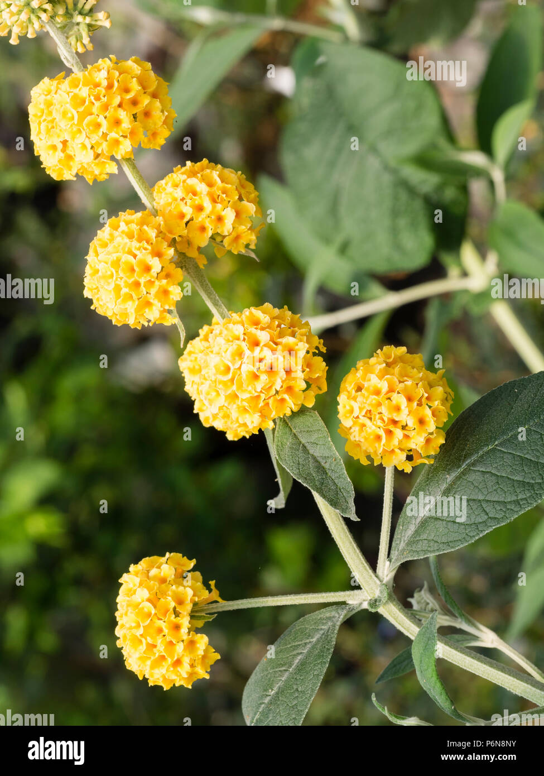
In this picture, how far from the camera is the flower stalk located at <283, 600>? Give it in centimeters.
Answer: ~13.9 cm
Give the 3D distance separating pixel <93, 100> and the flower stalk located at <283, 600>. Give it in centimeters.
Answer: ~6.8 cm
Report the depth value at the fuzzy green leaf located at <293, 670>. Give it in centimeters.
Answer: ~14.4 cm
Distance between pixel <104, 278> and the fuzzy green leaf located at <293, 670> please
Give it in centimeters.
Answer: ~5.7 cm
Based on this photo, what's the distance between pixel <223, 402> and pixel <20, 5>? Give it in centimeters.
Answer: ~5.5 cm
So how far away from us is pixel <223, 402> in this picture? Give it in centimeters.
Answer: ~13.8 cm
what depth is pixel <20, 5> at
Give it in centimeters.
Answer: ~13.5 cm
